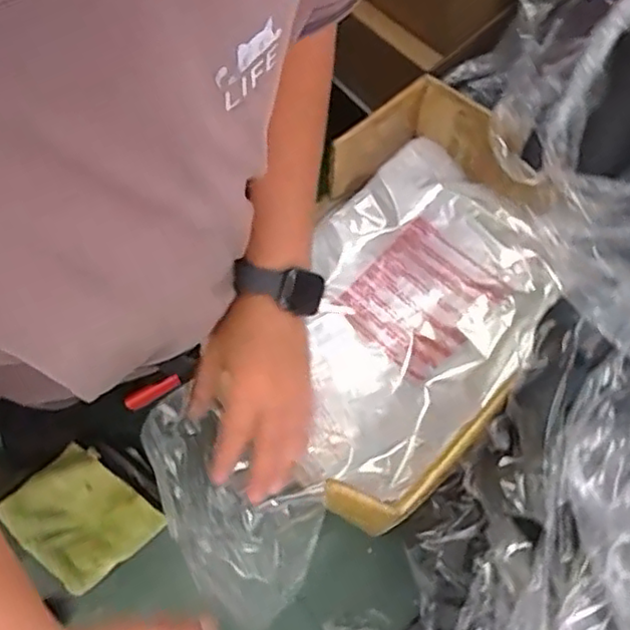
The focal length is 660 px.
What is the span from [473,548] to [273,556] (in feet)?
0.672

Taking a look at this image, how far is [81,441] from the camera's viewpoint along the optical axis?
2.614ft

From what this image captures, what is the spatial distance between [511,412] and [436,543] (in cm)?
17.2

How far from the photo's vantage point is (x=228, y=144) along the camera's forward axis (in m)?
0.353

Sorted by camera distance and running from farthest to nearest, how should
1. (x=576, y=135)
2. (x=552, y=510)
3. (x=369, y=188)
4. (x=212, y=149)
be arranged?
(x=369, y=188) > (x=576, y=135) > (x=552, y=510) > (x=212, y=149)

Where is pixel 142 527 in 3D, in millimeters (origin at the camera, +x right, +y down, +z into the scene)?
(-200, 247, 770)

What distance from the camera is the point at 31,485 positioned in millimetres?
772

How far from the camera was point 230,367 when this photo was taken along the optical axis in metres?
0.563

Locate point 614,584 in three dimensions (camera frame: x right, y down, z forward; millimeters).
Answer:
(216, 194, 477)

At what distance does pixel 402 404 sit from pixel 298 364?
22.9cm

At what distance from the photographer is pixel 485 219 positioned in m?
0.833

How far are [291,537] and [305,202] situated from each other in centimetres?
33.9

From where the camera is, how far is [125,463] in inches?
31.18

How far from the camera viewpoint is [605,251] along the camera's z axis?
562 mm

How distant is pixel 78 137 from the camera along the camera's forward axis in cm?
27.1

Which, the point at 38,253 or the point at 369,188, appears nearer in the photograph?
the point at 38,253

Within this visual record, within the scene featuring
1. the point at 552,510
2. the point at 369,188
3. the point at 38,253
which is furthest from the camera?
the point at 369,188

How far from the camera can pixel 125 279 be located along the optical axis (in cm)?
37.9

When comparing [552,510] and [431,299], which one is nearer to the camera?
[552,510]

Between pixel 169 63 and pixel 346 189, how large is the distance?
21.97 inches

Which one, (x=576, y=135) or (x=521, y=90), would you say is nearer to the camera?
(x=576, y=135)

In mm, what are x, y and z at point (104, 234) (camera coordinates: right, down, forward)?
(-105, -40, 329)

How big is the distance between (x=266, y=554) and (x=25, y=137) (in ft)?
1.679
